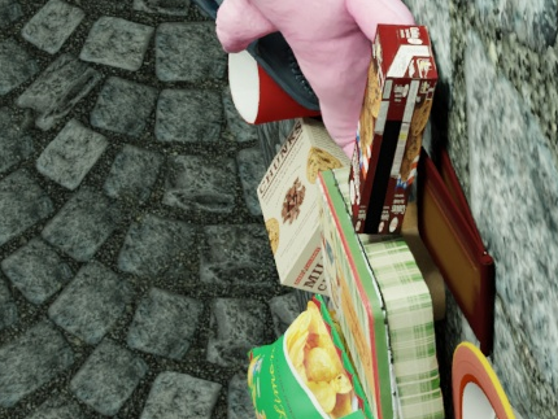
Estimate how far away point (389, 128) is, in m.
0.762
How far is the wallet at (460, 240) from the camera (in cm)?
76.6
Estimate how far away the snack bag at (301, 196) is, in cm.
112.8
